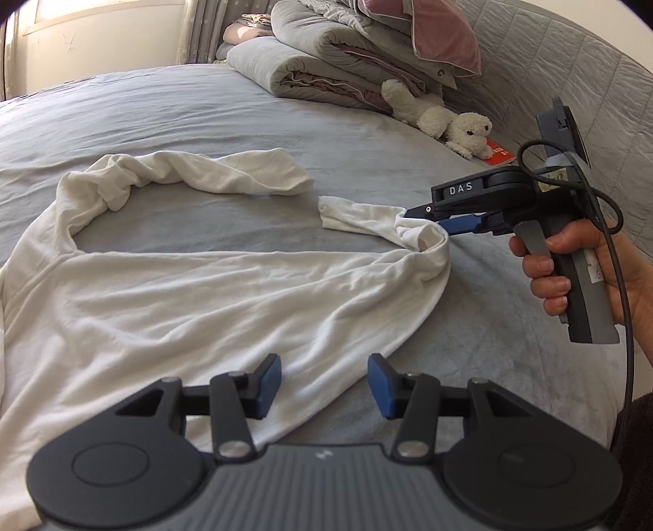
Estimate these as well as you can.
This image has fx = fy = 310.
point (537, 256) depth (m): 0.201
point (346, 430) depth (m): 0.152
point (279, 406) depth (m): 0.153
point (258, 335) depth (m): 0.181
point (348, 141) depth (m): 0.488
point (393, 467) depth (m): 0.055
